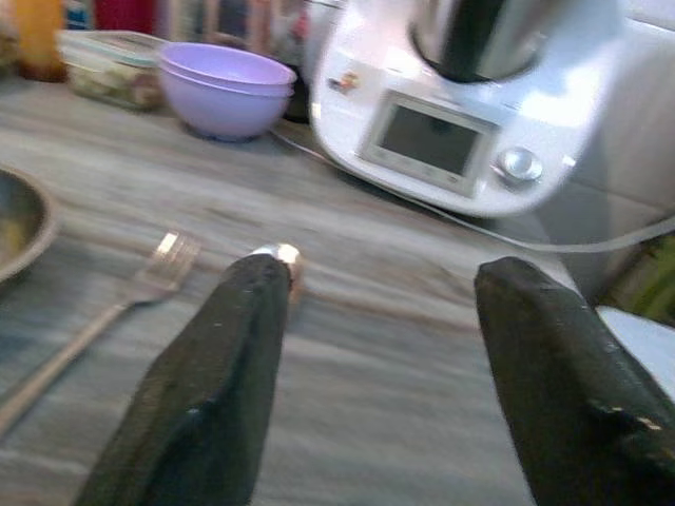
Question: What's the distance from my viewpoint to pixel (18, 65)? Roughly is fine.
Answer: 48 cm

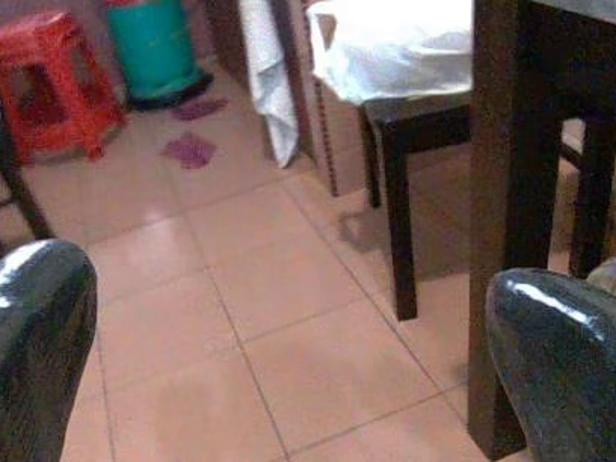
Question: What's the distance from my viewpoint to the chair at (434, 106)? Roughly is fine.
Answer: 97 cm

